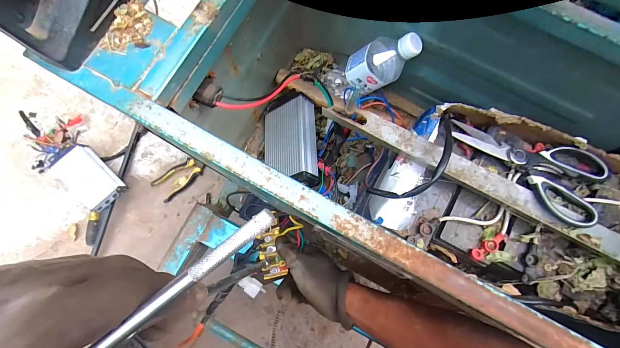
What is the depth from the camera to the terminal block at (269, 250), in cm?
43.0
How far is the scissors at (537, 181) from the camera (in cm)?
35.8
